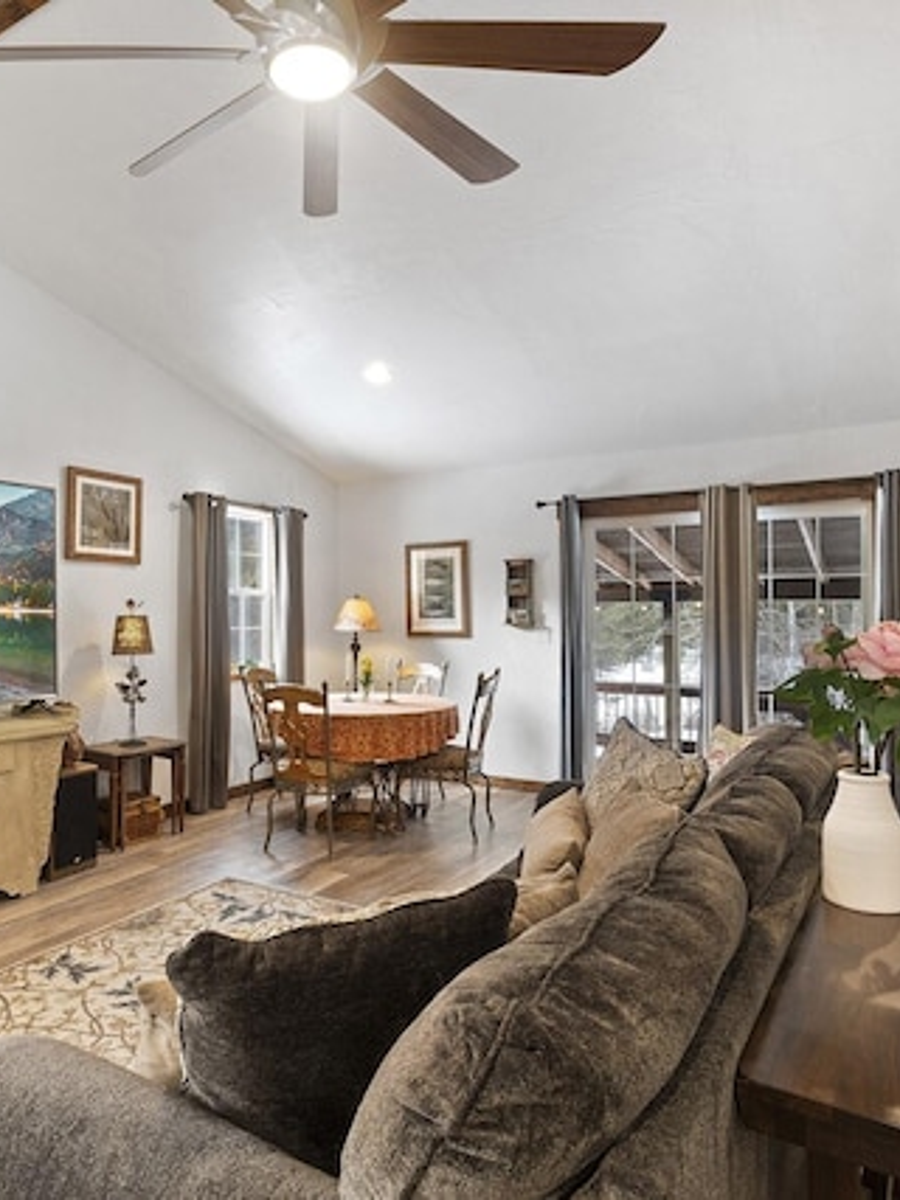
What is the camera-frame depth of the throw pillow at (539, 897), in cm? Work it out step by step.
Opposite edges: (509, 920), (577, 880)
Actual span across the view ≈ 13.4 cm
Span in the image = √((577 - 509)² + (920 - 880)²) = 79 px
Focal length ≈ 810 px
Depth = focal length · actual span / span in the image = 810 · 13.4 / 79 = 137.4 cm
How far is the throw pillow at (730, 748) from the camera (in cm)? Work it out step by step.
Opposite edges: (754, 735), (706, 785)
Actual span across the view ≈ 27.3 cm
Span in the image = √((754 - 706)² + (785 - 735)²) = 69 px
Depth = focal length · actual span / span in the image = 810 · 27.3 / 69 = 320.5 cm
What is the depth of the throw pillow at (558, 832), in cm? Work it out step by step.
Opposite edges: (559, 784), (546, 875)
Actual span across the view ≈ 23.1 cm
Span in the image = √((559 - 546)² + (875 - 784)²) = 92 px
Depth = focal length · actual span / span in the image = 810 · 23.1 / 92 = 203.4 cm
